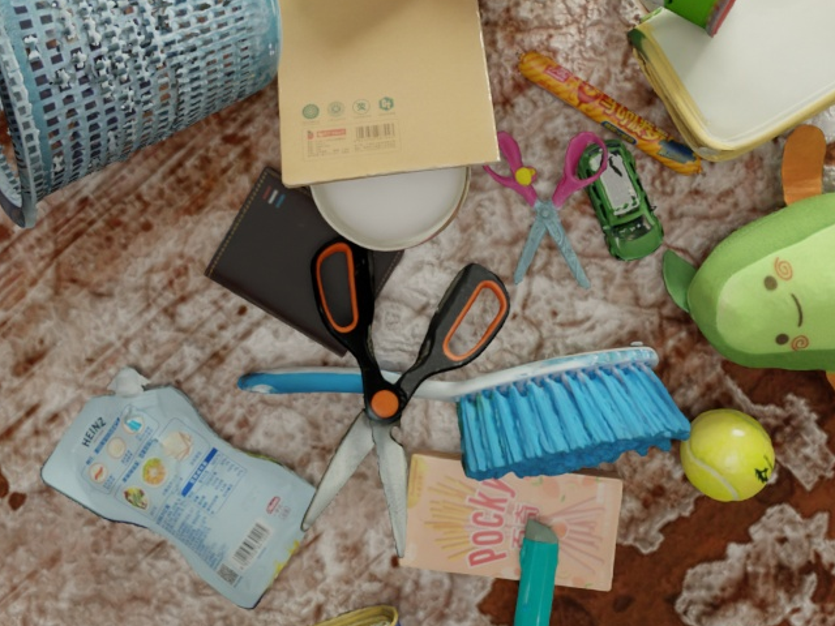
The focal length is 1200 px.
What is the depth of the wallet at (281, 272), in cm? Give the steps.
Endpoints: (241, 207), (381, 290)
Real size ≈ 12.1 cm
Apparent size = sqrt((381 - 241)^2 + (290 - 207)^2) = 163 px
Distance = focal length * real size / apparent size = 1200 * 12.1 / 163 = 89.1 cm
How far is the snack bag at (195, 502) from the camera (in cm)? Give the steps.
Endpoints: (78, 413), (296, 551)
Real size ≈ 19.1 cm
Apparent size = sqrt((296 - 78)^2 + (551 - 413)^2) = 258 px
Distance = focal length * real size / apparent size = 1200 * 19.1 / 258 = 88.8 cm
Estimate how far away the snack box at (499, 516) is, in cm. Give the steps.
Endpoints: (407, 509), (617, 534)
Real size ≈ 15.6 cm
Apparent size = sqrt((617 - 407)^2 + (534 - 509)^2) = 211 px
Distance = focal length * real size / apparent size = 1200 * 15.6 / 211 = 88.7 cm
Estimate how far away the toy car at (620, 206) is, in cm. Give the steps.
Endpoints: (592, 145), (637, 259)
Real size ≈ 8.9 cm
Apparent size = sqrt((637 - 592)^2 + (259 - 145)^2) = 123 px
Distance = focal length * real size / apparent size = 1200 * 8.9 / 123 = 86.8 cm
